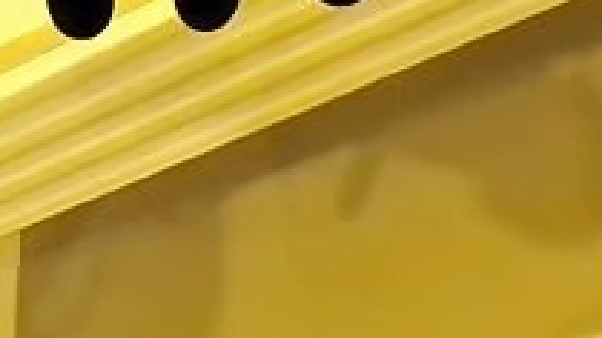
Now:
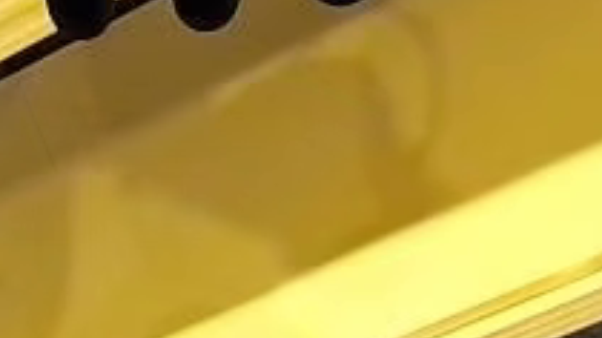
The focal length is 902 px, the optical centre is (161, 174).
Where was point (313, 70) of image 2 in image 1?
[525, 109]
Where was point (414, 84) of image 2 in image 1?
out of view
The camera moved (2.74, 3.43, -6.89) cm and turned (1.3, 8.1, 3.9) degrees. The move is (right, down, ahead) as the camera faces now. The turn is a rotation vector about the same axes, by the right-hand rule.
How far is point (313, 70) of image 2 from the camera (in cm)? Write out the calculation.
In image 1: (525, 109)
Lens distortion: small
With the camera's turn undone = (525, 109) rotated by (-1.3, -8.1, -3.9) degrees = (379, 113)
Shift in x = 379 - 313 = 66 px
Pixels from centre = 379 - 161 = 218 px
Depth = (focal length * move right - pixels from centre * move ahead) / shift = (902 * 2.74 - 218 * (-6.89)) / 66 = (2471.48 - (-1502.02)) / 66 = 3973.5 / 66 = 60.2 cm
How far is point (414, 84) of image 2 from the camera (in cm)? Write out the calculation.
In image 1: out of view, so can't triangulate
Depth by eye: about 56.8 cm
